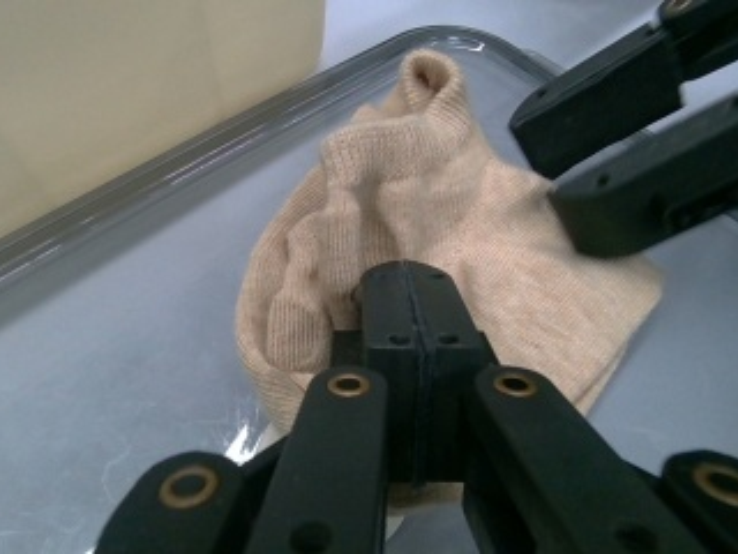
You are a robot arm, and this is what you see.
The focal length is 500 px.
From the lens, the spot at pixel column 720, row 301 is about 15 cm away.
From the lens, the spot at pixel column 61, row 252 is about 14 cm away.
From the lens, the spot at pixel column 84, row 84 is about 12 cm away.
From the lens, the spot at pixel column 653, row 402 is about 13 cm away.
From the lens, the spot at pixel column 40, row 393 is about 12 cm away.
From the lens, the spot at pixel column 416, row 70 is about 11 cm away.
